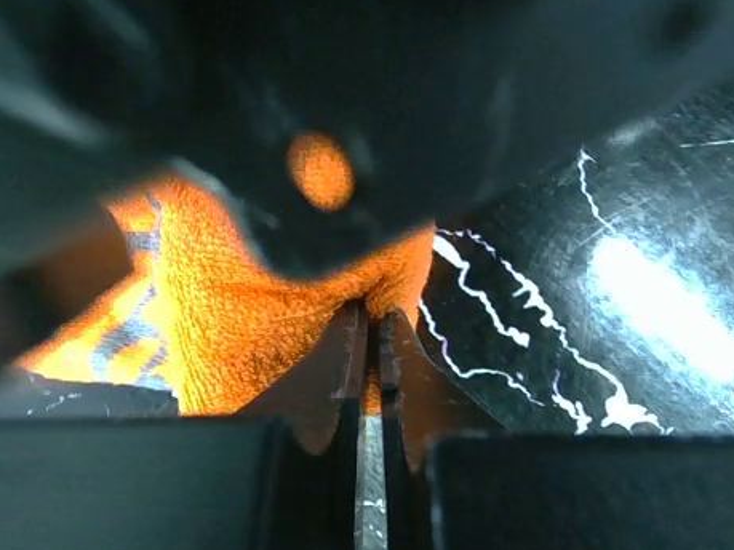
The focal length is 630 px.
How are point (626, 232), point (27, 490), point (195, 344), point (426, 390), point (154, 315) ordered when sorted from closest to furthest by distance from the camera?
point (27, 490) < point (426, 390) < point (195, 344) < point (626, 232) < point (154, 315)

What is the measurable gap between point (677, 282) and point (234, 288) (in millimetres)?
105

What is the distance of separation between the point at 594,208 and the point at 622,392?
4.7 centimetres

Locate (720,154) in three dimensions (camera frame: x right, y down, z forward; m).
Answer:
(0.084, -0.029, 0.144)

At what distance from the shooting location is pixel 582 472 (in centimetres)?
3.6

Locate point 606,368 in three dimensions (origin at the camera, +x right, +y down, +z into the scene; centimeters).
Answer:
(6.1, 2.4, 15.6)

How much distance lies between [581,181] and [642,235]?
0.065 ft

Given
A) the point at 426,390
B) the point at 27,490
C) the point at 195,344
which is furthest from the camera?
the point at 195,344

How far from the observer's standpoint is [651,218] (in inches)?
5.89

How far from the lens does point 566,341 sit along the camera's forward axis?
0.519 feet

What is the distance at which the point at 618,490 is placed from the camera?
0.107 ft

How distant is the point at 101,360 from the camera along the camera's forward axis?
17.7 cm

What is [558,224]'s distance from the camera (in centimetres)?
15.5

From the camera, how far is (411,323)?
5.45 inches

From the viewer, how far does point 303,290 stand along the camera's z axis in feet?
0.411

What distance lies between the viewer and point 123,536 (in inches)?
1.34

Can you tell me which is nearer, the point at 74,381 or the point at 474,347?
the point at 474,347

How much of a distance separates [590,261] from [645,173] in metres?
0.025

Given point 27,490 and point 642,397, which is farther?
point 642,397

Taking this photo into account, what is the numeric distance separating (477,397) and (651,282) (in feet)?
0.270

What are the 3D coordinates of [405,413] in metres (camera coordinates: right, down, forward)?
(0.005, 0.019, 0.085)

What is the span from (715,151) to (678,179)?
0.42 inches
